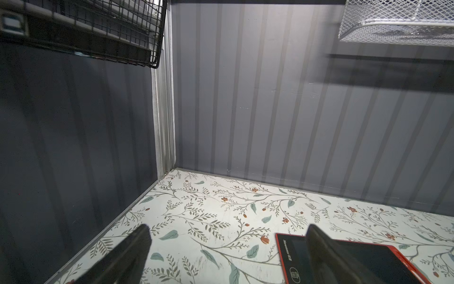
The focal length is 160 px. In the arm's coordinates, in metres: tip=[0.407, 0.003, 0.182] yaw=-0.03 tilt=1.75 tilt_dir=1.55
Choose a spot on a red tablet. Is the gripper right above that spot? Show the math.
Red tablet: at (382, 258)
Where the gripper would land: below the image
Error right in the image ≈ 0.278 m
Error up in the image ≈ 0.131 m
Image right, in the arm's axes = (cos(yaw), sin(yaw)) = (cos(-0.03), sin(-0.03)) = (1.000, -0.030)
Image up, in the arm's axes = (-sin(yaw), cos(yaw)) = (0.030, 1.000)
Move = error right · image right + error up · image up = 0.278 · (1.000, -0.030) + 0.131 · (0.030, 1.000) = (0.282, 0.123) m
Goal = tip + move = (0.407, 0.003) + (0.282, 0.123) = (0.689, 0.126) m
Distance to move = √(0.282² + 0.123²) = 0.308 m
Lined up (within 0.02 m)? 0.308 ≥ 0.02, so no
